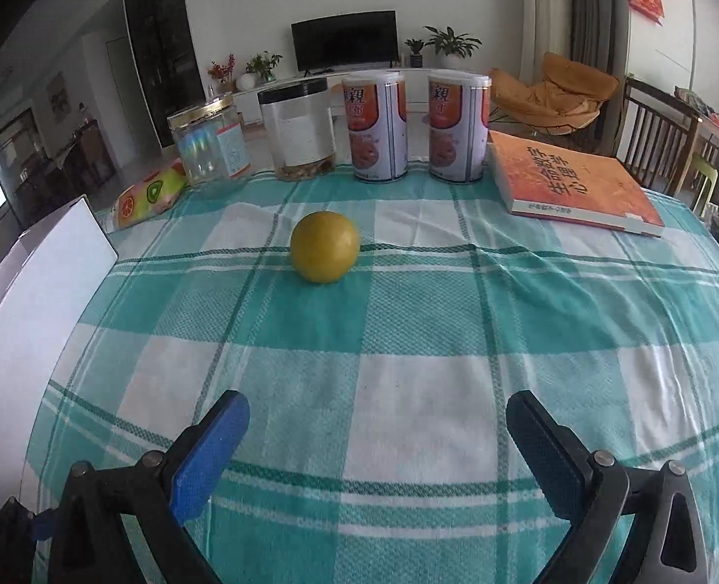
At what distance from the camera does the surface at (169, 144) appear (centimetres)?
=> Depth: 257.0 centimetres.
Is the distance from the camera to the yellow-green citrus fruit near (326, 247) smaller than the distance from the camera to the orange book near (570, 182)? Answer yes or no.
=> Yes
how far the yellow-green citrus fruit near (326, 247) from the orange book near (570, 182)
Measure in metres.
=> Around 0.263 metres, point to point.
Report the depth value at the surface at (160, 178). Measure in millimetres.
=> Roughly 348 millimetres.
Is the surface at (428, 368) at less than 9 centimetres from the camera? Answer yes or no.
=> No
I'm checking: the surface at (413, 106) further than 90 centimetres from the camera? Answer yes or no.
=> Yes
